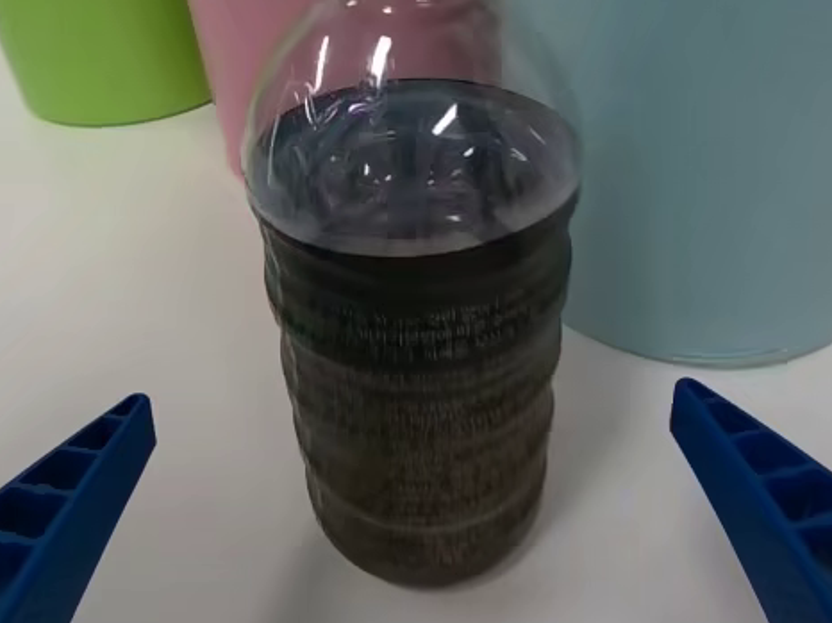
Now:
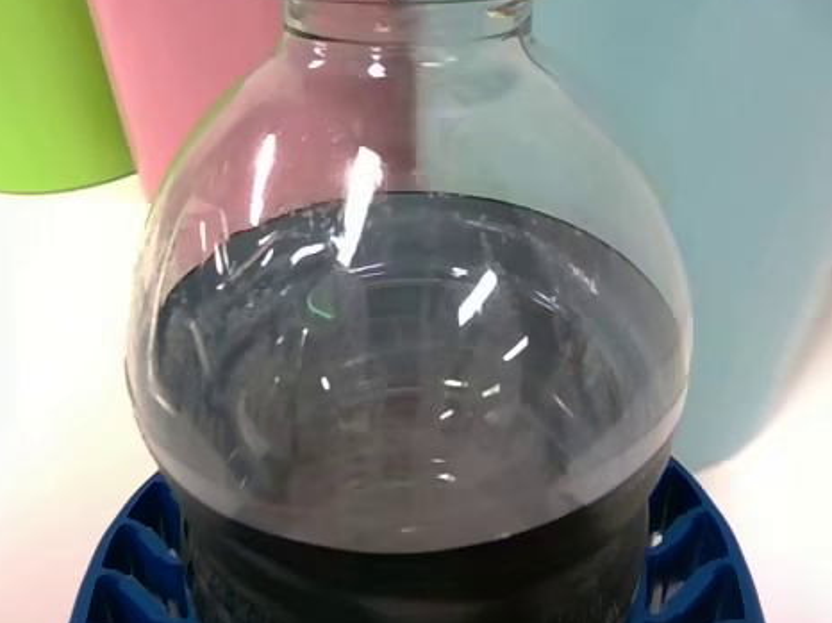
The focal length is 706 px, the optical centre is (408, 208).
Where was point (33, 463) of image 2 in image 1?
[128, 359]
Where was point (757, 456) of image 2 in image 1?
out of view
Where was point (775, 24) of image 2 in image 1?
out of view
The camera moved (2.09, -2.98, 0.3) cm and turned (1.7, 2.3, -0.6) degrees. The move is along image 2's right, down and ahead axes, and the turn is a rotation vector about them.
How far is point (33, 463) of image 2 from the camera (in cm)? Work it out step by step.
Same point in image 1: (128, 359)
Lens distortion: small
Corrected for the turn = (128, 359) rotated by (-1.7, -2.3, 0.6) degrees = (91, 381)
Shift in y = 381 - 463 = -82 px
Pixels from centre = 381 - 208 = 173 px
Depth = (focal length × move down - pixels from centre × move ahead) / shift = (706 × (-2.98) - 173 × 0.3) / (-82) = (-2103.88 - 51.9) / (-82) = -2155.78 / (-82) = 26.3 cm
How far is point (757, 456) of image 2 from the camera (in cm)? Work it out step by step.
Same point in image 1: out of view, so can't triangulate
Depth by eye ≈ 25.2 cm
